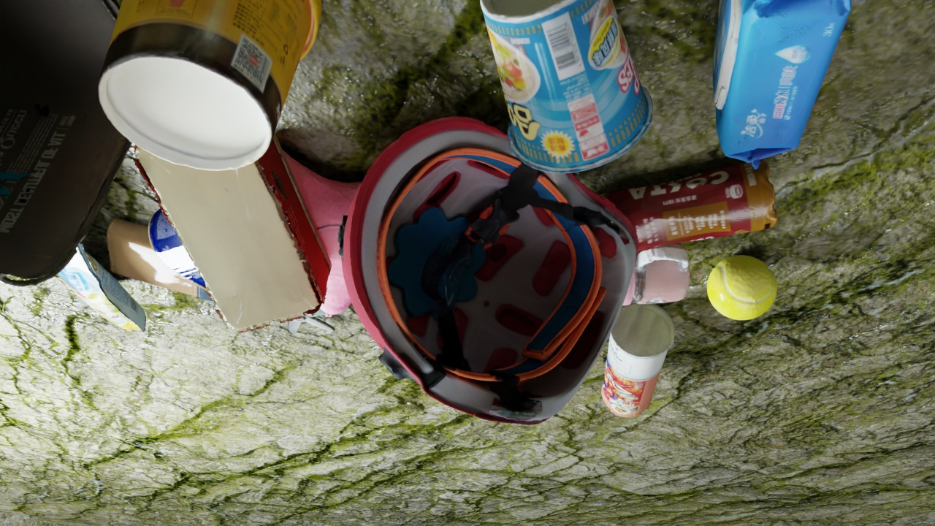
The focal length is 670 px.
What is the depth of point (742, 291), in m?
0.640
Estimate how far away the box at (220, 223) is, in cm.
50.7
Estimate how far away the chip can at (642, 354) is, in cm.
84.3
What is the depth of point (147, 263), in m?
0.678
